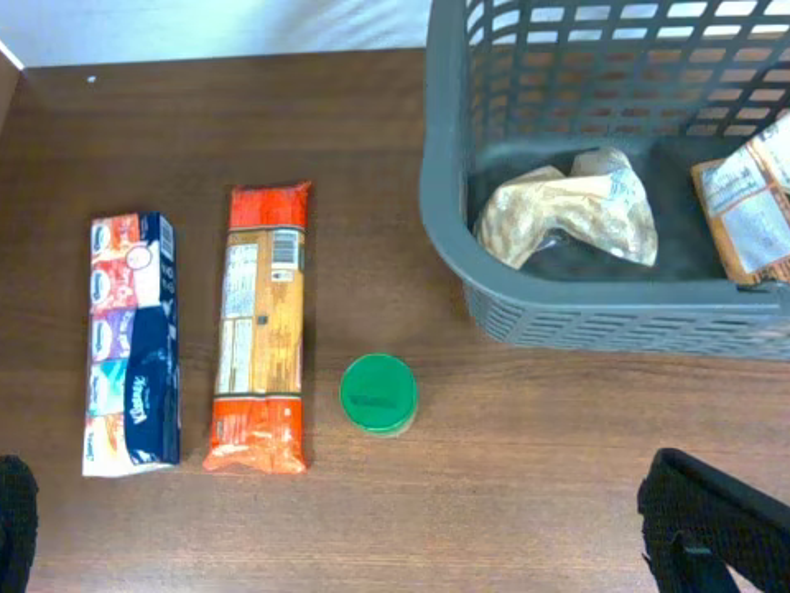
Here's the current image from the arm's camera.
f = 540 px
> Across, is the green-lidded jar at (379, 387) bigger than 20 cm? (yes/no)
No
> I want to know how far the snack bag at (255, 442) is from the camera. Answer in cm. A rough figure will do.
50 cm
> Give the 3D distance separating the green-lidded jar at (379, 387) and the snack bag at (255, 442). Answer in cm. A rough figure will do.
14 cm
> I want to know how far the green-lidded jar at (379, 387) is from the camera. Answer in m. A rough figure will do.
0.45 m
